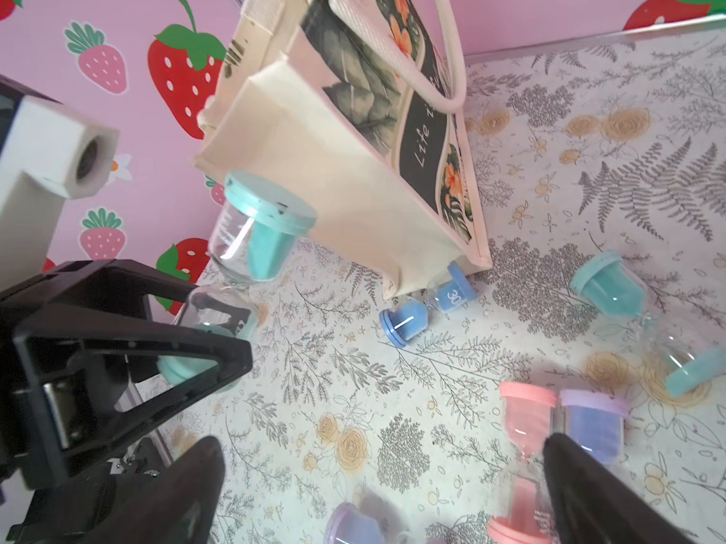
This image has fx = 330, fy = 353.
If the gripper moved sideways into the pink hourglass @ <520, 526>, which side of the gripper, right or left, would trail behind the contact, as the camera sees it?
Answer:
Left.
To place a caption next to the pink hourglass @ <520, 526> inside the gap between the pink hourglass @ <520, 526> and the gripper, should it sit to the right or left of the pink hourglass @ <520, 526>?
Answer:
Left.
